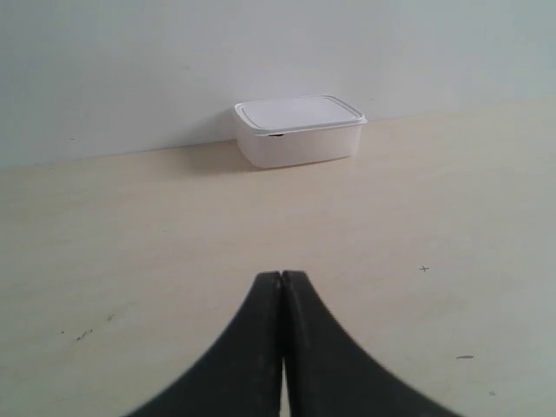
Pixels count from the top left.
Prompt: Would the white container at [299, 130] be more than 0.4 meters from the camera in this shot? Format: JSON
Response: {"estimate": true}

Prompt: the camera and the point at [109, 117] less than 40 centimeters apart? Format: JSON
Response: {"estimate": false}

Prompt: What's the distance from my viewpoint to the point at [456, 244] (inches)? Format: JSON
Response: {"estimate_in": 18.4}

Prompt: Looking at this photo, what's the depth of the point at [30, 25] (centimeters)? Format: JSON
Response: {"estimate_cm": 52.9}

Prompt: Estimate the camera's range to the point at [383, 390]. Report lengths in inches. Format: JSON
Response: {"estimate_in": 2.5}

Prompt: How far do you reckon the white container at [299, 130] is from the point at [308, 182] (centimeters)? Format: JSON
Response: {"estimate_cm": 7.3}

